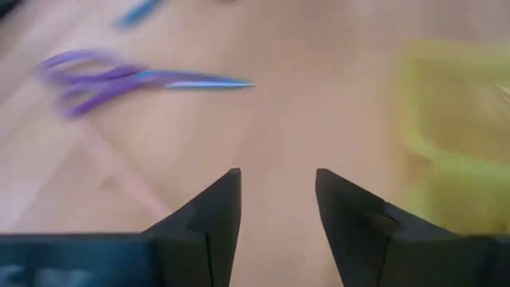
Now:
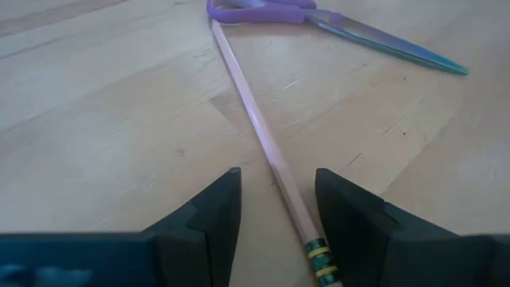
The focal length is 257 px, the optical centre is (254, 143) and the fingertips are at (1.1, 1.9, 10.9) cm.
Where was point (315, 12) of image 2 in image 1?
[141, 77]
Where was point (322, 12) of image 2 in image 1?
[146, 75]
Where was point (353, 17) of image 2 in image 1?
[168, 69]
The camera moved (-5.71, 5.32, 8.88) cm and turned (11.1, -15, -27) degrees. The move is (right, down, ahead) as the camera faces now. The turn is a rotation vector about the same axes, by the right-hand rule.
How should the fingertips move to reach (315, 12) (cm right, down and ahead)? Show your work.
In image 1: (141, 77)
Lens distortion: small
Without the rotation = (141, 77) rotated by (-11.1, 15, 27) degrees = (242, 104)
Parallax in y = 104 - 12 = 92 px
Pixels from centre = 104 - 143 = -39 px
Depth = (focal length * move down - pixels from centre * move ahead) / parallax = (257 * 5.32 - (-39) * 8.88) / 92 = (1367.24 - (-346.32)) / 92 = 1713.56 / 92 = 18.6 cm
Right of the camera = (x - centre x) * depth / focal length = (315 - 254) * 18.6 / 257 = 4.4 cm
Down from the camera = (y - centre y) * depth / focal length = (12 - 143) * 18.6 / 257 = -9.5 cm
From the fingertips = (right, down, depth) - fingertips = (4.4, -9.5, 18.6) - (1.1, 1.9, 10.9) = (3.3, -11.4, 7.7) cm
Is that point where the fingertips would close? no
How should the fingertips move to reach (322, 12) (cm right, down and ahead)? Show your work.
In image 1: (146, 75)
Lens distortion: small
Without the rotation = (146, 75) rotated by (-11.1, 15, 27) degrees = (246, 105)
Parallax in y = 105 - 12 = 93 px
Pixels from centre = 105 - 143 = -38 px
Depth = (focal length * move down - pixels from centre * move ahead) / parallax = (257 * 5.32 - (-38) * 8.88) / 93 = (1367.24 - (-337.44)) / 93 = 1704.68 / 93 = 18.3 cm
Right of the camera = (x - centre x) * depth / focal length = (322 - 254) * 18.3 / 257 = 4.8 cm
Down from the camera = (y - centre y) * depth / focal length = (12 - 143) * 18.3 / 257 = -9.3 cm
From the fingertips = (right, down, depth) - fingertips = (4.8, -9.3, 18.3) - (1.1, 1.9, 10.9) = (3.7, -11.2, 7.4) cm
Is that point where the fingertips would close? no
